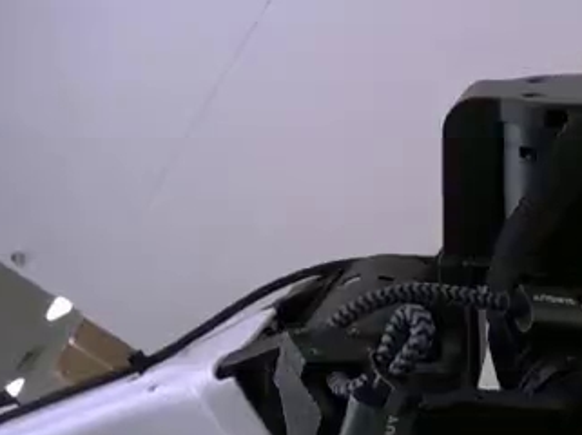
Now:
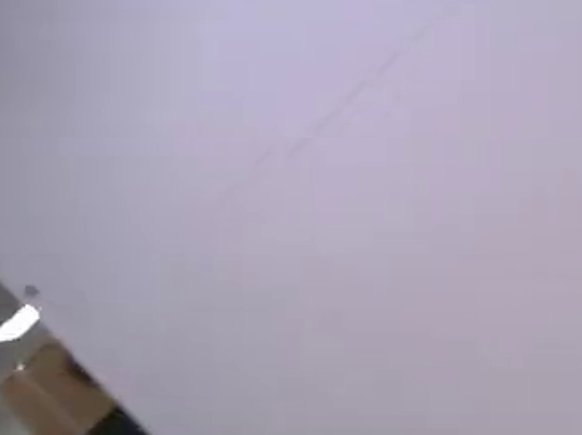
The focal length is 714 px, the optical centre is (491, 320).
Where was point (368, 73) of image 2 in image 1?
out of view
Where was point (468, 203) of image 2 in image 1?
[444, 66]
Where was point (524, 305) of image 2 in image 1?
hidden
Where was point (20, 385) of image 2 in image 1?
[78, 358]
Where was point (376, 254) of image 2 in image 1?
[358, 144]
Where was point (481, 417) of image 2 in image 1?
hidden
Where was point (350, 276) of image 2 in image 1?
[337, 173]
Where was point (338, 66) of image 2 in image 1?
out of view
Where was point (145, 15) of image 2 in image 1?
out of view
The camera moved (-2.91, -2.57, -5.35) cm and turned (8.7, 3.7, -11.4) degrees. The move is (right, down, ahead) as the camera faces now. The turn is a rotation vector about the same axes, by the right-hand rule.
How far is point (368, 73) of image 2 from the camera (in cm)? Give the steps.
Same point in image 1: out of view, so can't triangulate
Depth ≈ 79.6 cm
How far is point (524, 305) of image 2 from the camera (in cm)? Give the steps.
Same point in image 1: hidden, so can't triangulate
Depth ≈ 84.5 cm
